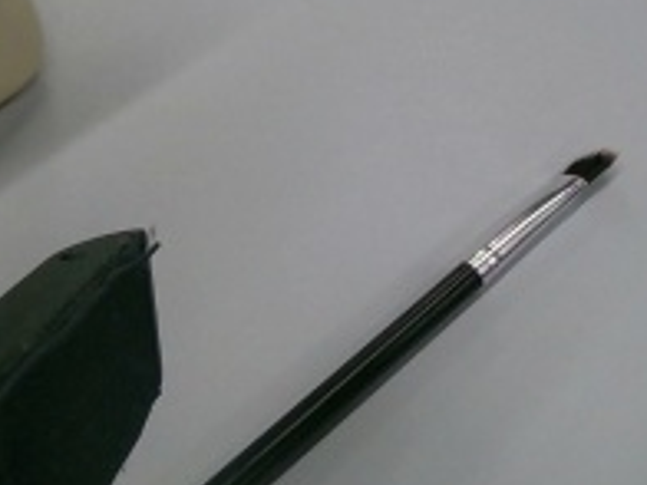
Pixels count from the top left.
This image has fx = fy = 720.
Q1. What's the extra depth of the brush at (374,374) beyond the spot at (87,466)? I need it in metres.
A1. 0.081

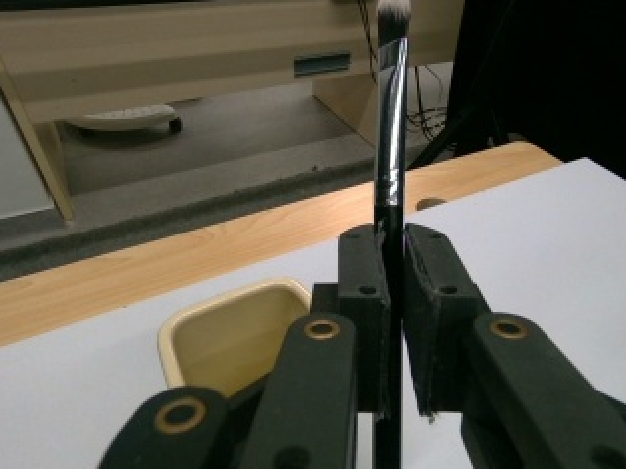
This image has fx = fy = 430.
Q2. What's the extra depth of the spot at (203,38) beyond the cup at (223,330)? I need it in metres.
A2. 1.025

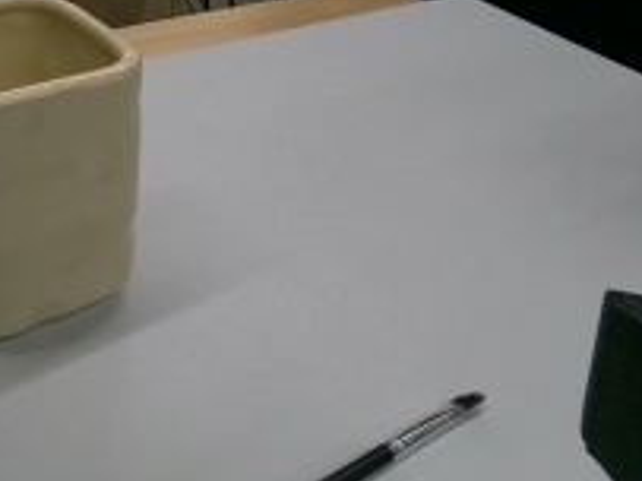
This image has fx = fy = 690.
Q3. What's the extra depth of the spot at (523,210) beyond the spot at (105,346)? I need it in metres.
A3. 0.144

